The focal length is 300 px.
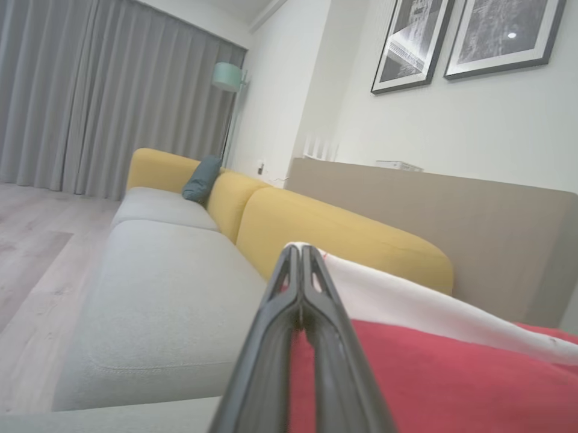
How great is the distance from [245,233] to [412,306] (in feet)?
4.835

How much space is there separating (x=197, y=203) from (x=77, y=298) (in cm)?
118.3

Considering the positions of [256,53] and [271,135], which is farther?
[256,53]

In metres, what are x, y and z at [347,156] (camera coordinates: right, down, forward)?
(0.375, -0.386, 1.885)

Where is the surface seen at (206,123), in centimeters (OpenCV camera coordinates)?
(-98.4, -111.6, 359.8)

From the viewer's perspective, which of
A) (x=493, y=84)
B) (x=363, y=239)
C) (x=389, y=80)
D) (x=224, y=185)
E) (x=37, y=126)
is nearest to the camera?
(x=363, y=239)

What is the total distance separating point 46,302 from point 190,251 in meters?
0.651

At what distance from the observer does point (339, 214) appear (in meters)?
1.026

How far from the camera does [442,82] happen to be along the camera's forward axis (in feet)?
4.380

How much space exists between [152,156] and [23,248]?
126.8 centimetres

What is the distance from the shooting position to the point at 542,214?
0.679m

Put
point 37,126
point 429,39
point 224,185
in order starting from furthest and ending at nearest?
point 37,126 > point 224,185 > point 429,39

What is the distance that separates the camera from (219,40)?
348.5 centimetres

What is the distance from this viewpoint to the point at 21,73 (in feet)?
9.119

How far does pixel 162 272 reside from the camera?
0.895 m

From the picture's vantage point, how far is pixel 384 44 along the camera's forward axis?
1.722 metres

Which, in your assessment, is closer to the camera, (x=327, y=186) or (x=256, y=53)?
(x=327, y=186)

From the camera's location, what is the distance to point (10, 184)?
285.2 cm

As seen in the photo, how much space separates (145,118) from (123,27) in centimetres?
89.7

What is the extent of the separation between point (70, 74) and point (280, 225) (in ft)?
10.173

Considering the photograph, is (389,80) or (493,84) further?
(389,80)

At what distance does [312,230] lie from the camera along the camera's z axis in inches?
39.93

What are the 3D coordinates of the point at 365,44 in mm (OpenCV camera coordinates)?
(497, -1115, 1917)
